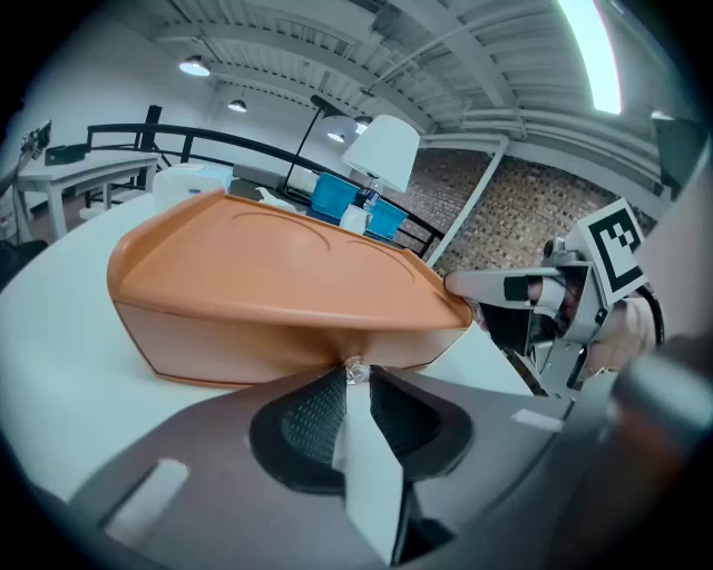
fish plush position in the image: Not in this picture
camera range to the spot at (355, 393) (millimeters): 125
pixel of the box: (279, 278)
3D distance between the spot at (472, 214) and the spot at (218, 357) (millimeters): 2640
